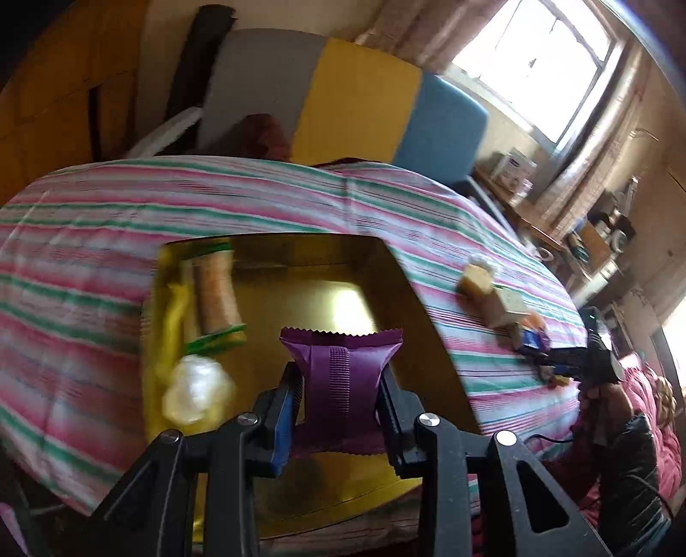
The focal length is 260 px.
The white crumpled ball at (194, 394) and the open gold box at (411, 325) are 23.8 cm apart.
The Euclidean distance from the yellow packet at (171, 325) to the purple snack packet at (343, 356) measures 21.6 cm.
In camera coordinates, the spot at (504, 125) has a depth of 102.6 cm.
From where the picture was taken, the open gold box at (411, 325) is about 29.9 cm away.
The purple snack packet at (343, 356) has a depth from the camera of 10.3 cm.
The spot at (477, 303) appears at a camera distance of 42.1 cm.
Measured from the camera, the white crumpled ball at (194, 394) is 17.3 cm away.
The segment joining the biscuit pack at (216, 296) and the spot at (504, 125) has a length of 165.4 cm.
